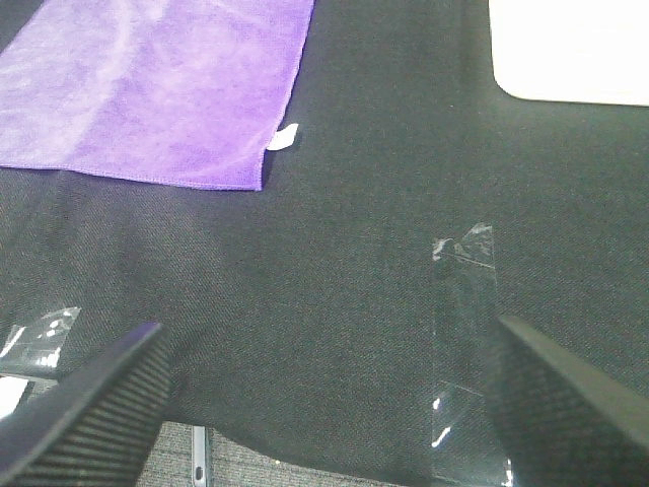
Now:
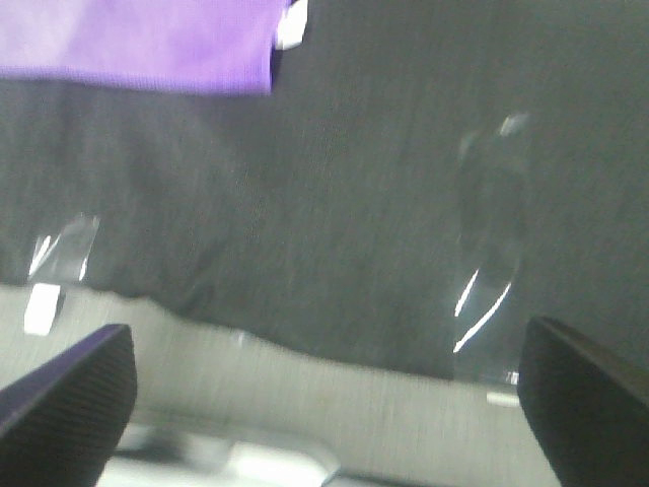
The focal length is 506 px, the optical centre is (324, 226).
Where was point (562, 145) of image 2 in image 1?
[527, 251]
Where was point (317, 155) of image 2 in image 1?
[300, 252]
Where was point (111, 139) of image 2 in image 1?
[104, 231]
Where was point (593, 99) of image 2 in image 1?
[553, 213]
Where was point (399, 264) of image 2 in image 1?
[375, 358]
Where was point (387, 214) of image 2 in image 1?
[365, 309]
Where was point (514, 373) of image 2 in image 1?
[492, 480]
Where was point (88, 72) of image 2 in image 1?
[92, 172]
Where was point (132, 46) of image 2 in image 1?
[136, 151]
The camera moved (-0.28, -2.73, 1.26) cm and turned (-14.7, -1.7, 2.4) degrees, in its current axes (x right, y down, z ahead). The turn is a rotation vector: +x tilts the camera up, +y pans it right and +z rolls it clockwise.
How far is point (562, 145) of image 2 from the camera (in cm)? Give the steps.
Same point in image 1: (527, 251)
Lens distortion: small
Without the rotation = (527, 251) rotated by (14.7, 1.7, -2.4) degrees = (548, 110)
Shift in y = 110 - 145 = -35 px
Pixels from centre = 110 - 226 = -116 px
Depth = (focal length * move down - pixels from centre * move ahead) / shift = (506 * (-2.73) - (-116) * 1.26) / (-35) = (-1381.38 - (-146.16)) / (-35) = -1235.22 / (-35) = 35.3 cm
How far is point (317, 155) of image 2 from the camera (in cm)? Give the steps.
Same point in image 1: (300, 252)
Lens distortion: small
Without the rotation = (300, 252) rotated by (14.7, 1.7, -2.4) degrees = (313, 121)
Shift in y = 121 - 155 = -34 px
Pixels from centre = 121 - 226 = -105 px
Depth = (focal length * move down - pixels from centre * move ahead) / shift = (506 * (-2.73) - (-105) * 1.26) / (-34) = (-1381.38 - (-132.3)) / (-34) = -1249.08 / (-34) = 36.7 cm
